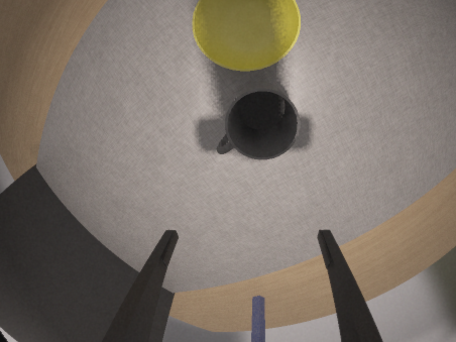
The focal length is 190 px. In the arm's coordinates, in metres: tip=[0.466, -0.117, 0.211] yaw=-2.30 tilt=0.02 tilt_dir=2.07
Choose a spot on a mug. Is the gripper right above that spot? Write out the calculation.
Mug: pixel (260, 122)
Going straight down, the gripper lands at: (252, 135)
Gap right in the picture ~ 0.013 m
Gap up in the picture ~ 0.023 m
Picture right, in the arm's axes = (cos(yaw), sin(yaw)) = (cos(-2.30), sin(-2.30)) = (-0.666, -0.746)
Picture up, in the arm's axes = (-sin(yaw), cos(yaw)) = (0.746, -0.666)
Move = gap right * picture right + gap up * picture up = 0.013 * (-0.666, -0.746) + 0.023 * (0.746, -0.666) = (0.008, -0.025) m
New position = tip + move = (0.466, -0.117) + (0.008, -0.025) = (0.474, -0.142) m
Length of the move = sqrt(0.008**2 + (-0.025)**2) = 0.026 m
Lined up (within 0.02 m)? 0.026 >= 0.02, so no
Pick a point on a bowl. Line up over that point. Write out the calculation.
Bowl: pixel (246, 22)
Going straight down, the gripper lands at: (252, 135)
Gap right in the picture ~ -0.005 m
Gap up in the picture ~ 0.182 m
Picture right, in the arm's axes = (cos(yaw), sin(yaw)) = (cos(-2.30), sin(-2.30)) = (-0.666, -0.746)
Picture up, in the arm's axes = (-sin(yaw), cos(yaw)) = (0.746, -0.666)
Move = gap right * picture right + gap up * picture up = -0.005 * (-0.666, -0.746) + 0.182 * (0.746, -0.666) = (0.139, -0.117) m
New position = tip + move = (0.466, -0.117) + (0.139, -0.117) = (0.605, -0.234) m
Length of the move = sqrt(0.139**2 + (-0.117)**2) = 0.182 m
Lined up already (within 0.02 m)? 0.182 >= 0.02, so no
